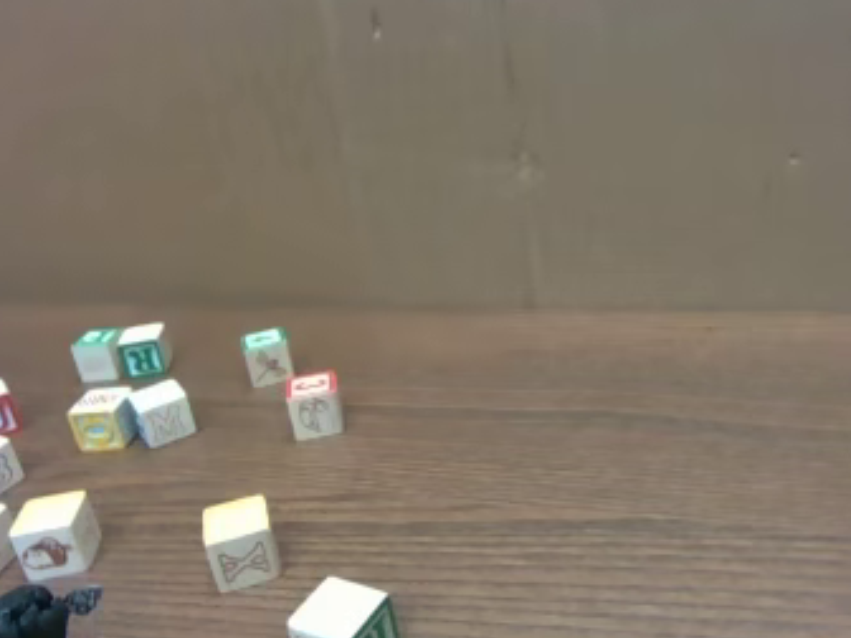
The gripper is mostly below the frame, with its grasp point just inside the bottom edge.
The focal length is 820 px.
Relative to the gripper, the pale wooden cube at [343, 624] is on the left.
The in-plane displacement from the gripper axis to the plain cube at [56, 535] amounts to 220 mm left and 185 mm down.
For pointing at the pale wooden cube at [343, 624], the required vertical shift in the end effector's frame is down.
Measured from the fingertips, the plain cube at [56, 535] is 381 mm away.
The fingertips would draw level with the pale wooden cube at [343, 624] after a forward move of 171 mm.
